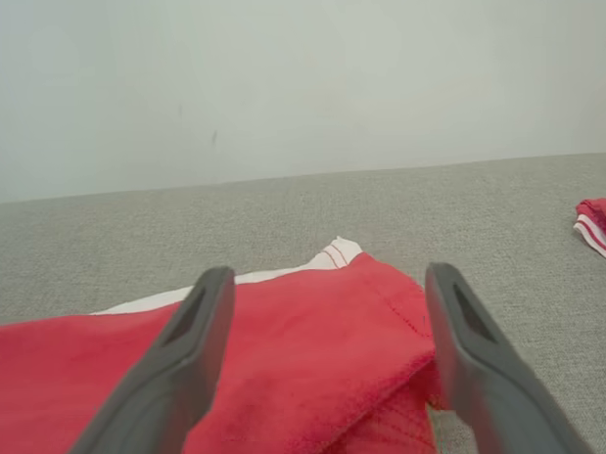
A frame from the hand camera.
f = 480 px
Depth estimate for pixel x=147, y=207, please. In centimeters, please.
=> ~41.8 cm
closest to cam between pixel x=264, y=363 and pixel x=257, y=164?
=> pixel x=264, y=363
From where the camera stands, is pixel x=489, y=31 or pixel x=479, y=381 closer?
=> pixel x=479, y=381
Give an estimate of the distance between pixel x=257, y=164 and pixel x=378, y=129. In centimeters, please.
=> ~16.0 cm
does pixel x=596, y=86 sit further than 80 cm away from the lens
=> no
